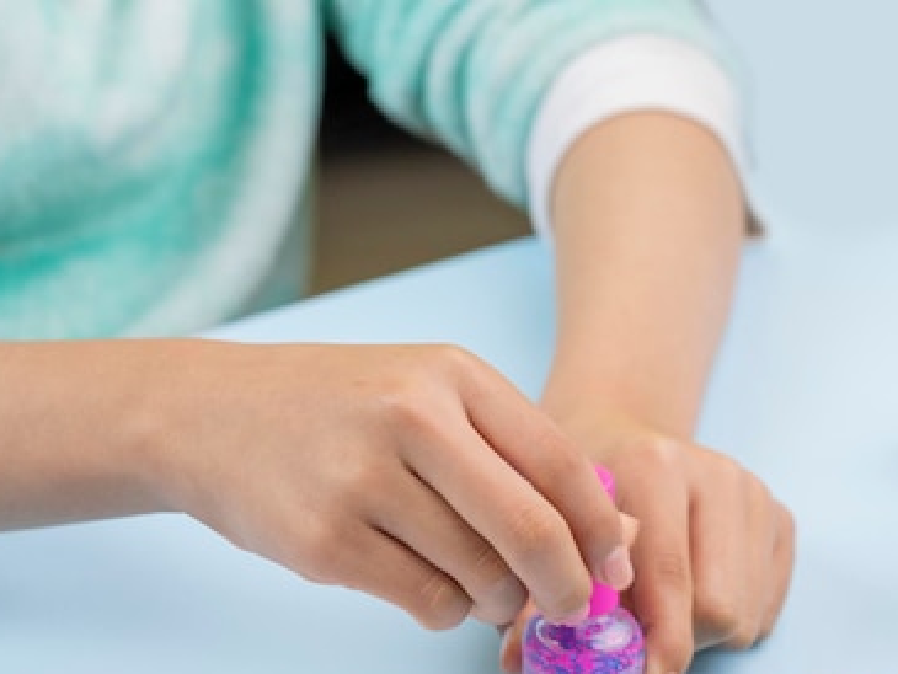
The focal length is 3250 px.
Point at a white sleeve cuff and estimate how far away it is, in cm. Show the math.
Pixel: (623, 94)
Opposite edges: (530, 141), (722, 70)
Apparent size = sqrt((722 - 530)^2 + (141 - 70)^2) = 205 px
True size ≈ 7.0 cm
Depth = focal length * true size / apparent size = 3250 * 7.0 / 205 = 111.0 cm
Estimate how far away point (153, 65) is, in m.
1.116
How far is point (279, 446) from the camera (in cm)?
84.8
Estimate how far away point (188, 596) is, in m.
0.935
